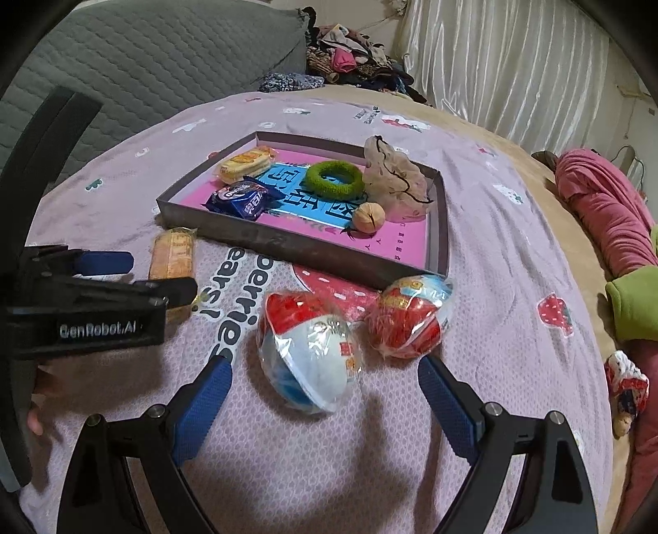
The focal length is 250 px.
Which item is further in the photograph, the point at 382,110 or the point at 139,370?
the point at 382,110

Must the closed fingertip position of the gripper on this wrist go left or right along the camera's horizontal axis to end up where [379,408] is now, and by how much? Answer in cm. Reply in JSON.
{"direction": "right", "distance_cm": 3.0}

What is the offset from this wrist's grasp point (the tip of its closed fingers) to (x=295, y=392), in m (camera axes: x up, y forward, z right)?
(-0.013, -0.018, -0.015)

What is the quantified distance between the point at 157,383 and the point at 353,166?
313mm

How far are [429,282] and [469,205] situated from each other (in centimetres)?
24.6

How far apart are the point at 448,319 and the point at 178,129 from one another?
64.0cm

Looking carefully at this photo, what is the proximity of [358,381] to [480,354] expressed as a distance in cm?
10.0

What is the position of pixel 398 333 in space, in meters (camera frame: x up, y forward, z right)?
(-0.026, 0.139, 0.041)

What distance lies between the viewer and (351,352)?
12.3 cm

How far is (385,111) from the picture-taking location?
634 mm

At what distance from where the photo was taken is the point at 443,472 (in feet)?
0.336

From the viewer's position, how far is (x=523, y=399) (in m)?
0.137

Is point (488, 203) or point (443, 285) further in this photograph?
point (488, 203)

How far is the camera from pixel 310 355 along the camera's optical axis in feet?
0.365

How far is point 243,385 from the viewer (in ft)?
0.453

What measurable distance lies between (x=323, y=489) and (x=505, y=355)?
169 millimetres

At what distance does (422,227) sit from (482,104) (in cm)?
241.4

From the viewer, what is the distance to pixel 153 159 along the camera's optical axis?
1.098 ft

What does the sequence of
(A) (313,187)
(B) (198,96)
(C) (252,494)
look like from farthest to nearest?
(B) (198,96), (A) (313,187), (C) (252,494)

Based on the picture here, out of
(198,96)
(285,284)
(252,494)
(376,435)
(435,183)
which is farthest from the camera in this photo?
(198,96)

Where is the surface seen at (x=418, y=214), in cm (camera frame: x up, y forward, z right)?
(8.1, 26.2, 10.3)

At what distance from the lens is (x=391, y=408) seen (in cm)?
13.7

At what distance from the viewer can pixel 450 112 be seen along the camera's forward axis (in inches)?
64.69

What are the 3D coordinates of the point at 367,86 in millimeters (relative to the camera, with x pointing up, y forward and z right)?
(1337, 1269, 271)

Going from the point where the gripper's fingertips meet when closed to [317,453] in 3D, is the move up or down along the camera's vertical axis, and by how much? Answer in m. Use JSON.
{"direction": "down", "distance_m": 0.054}

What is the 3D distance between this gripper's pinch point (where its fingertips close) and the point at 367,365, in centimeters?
3.9

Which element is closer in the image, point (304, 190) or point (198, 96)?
point (304, 190)
